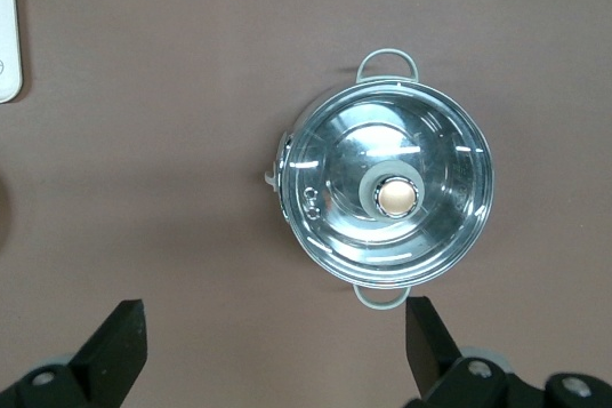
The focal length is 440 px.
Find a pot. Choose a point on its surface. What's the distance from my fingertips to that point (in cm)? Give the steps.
Where the fingertips would meet: at (276, 305), depth ≈ 16.4 cm
Pot: at (383, 174), depth ≈ 46.9 cm
Ahead = object depth - fingertip depth = 46.9 - 16.4 = 30.5 cm
Right of the fingertips ≈ 9.3 cm
Down from the fingertips ≈ -2.8 cm
Distance = √(ahead² + right² + down²) = √(30.5² + 9.3² + (-2.8)²) = 32.0 cm
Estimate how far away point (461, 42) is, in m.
0.617
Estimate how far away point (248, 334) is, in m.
0.660
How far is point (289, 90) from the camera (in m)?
0.624
